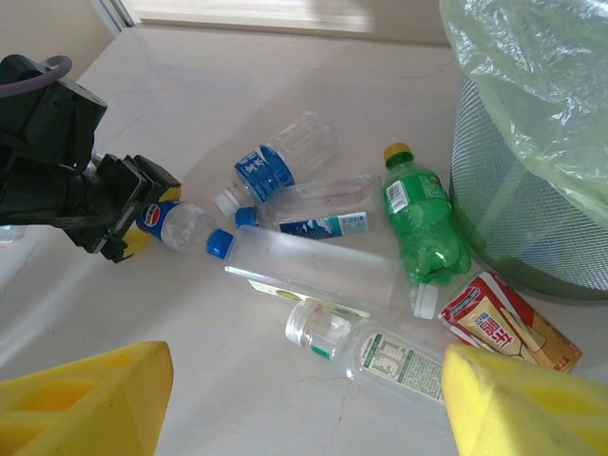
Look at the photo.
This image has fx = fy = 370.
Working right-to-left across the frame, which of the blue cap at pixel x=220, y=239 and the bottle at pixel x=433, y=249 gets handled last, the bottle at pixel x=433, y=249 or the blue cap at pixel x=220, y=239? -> the blue cap
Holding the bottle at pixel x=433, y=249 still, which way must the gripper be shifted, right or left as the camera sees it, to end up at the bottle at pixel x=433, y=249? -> right
